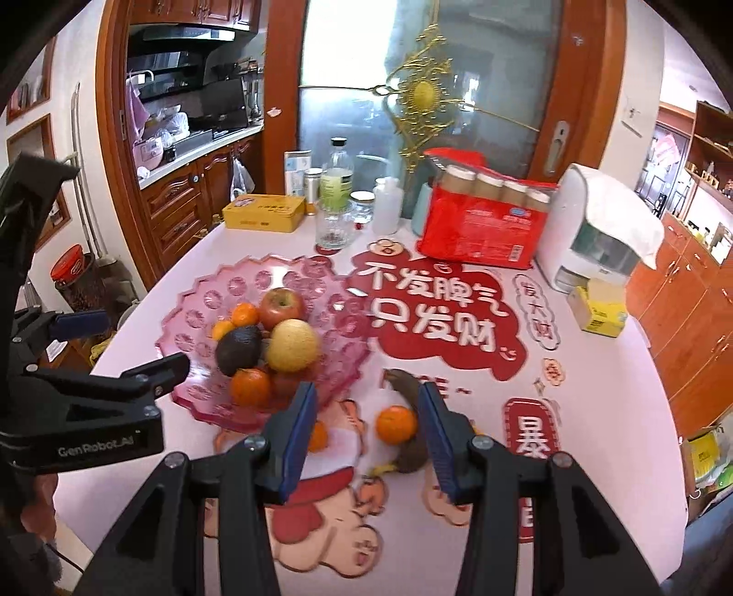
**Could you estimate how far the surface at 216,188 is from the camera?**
~144.2 centimetres

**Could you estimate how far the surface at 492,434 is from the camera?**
~31.3 centimetres

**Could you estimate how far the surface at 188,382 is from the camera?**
~27.0 centimetres

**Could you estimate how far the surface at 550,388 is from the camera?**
~36.8 centimetres

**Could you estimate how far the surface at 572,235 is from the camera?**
~45.3 centimetres

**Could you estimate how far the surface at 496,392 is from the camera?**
~36.0 centimetres

